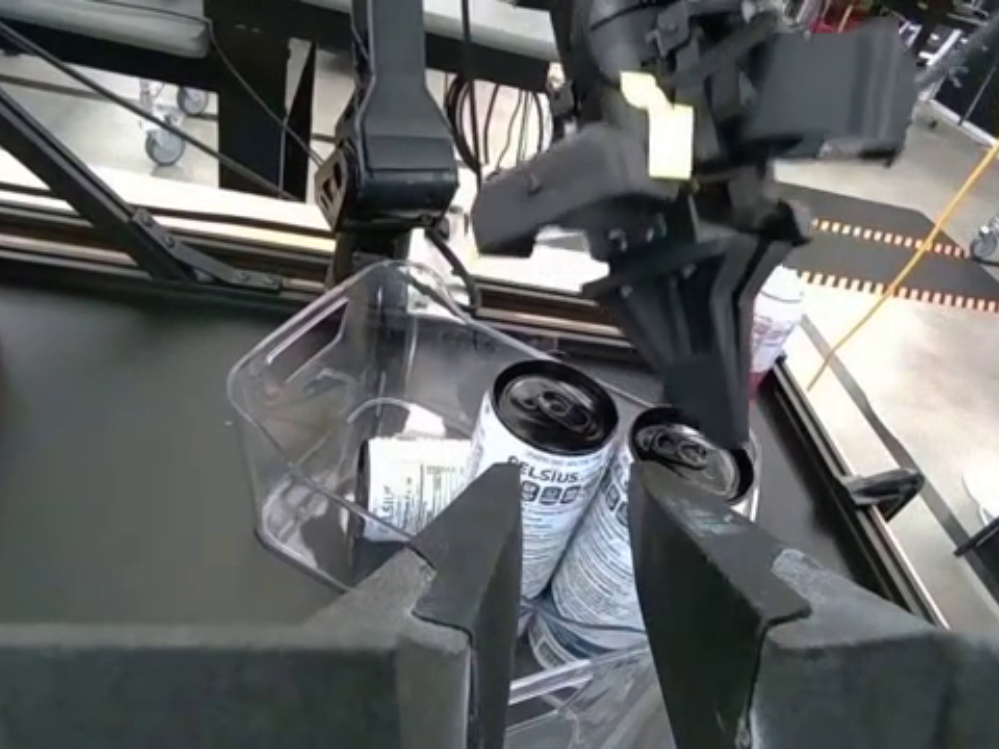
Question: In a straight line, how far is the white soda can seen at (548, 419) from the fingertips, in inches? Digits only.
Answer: 5.3

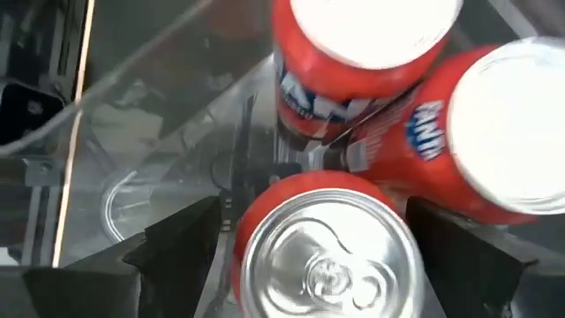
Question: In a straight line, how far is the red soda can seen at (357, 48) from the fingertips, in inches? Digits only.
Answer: 2.3

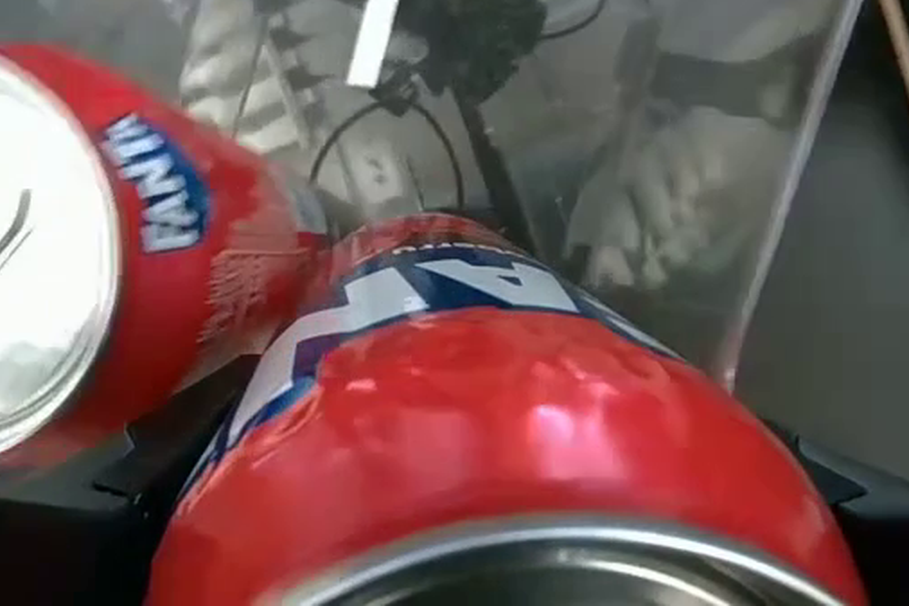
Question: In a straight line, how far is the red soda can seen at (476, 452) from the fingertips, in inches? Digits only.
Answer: 2.3

